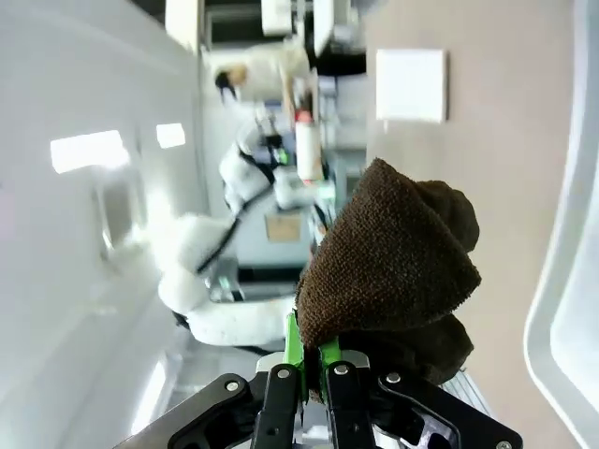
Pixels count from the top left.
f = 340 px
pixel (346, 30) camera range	158 cm
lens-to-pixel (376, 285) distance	11 cm
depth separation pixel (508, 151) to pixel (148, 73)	301 cm
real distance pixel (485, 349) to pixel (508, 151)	25 cm
